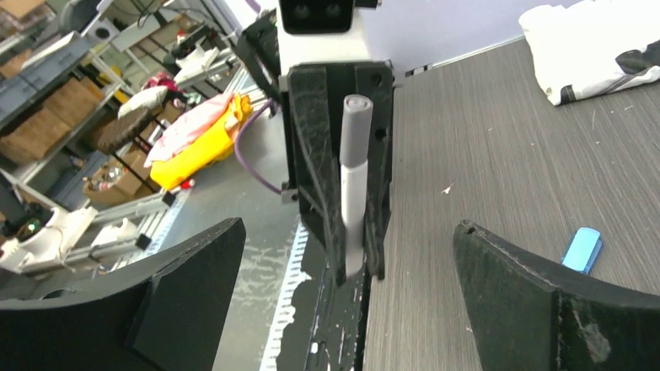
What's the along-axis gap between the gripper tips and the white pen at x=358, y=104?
0.037 meters.
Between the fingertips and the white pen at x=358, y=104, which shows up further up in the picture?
The white pen at x=358, y=104.
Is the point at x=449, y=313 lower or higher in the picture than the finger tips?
Lower.
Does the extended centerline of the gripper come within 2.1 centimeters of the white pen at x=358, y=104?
No.
